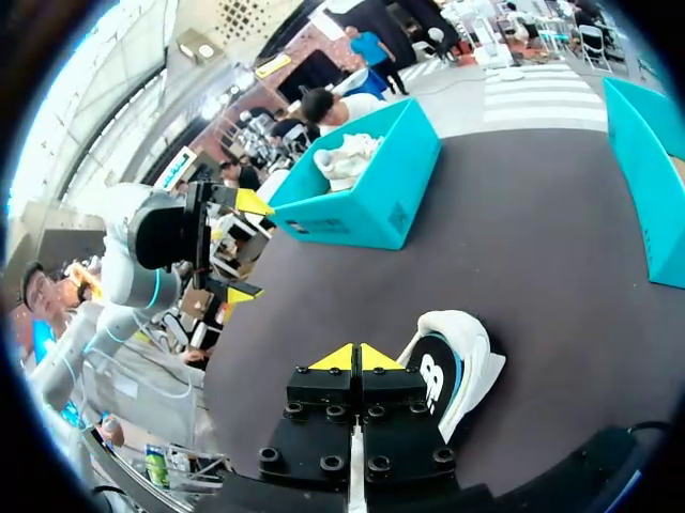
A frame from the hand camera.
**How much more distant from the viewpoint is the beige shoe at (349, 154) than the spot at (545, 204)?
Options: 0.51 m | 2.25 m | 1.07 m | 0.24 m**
0.24 m

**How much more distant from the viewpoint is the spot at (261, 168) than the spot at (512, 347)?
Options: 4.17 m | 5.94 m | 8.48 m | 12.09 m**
4.17 m

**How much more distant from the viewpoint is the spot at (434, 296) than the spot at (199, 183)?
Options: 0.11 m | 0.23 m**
0.11 m

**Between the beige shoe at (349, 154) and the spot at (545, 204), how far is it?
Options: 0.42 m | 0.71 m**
0.42 m

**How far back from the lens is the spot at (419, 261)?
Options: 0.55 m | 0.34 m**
0.34 m

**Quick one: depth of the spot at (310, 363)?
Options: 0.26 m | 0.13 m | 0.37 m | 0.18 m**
0.37 m

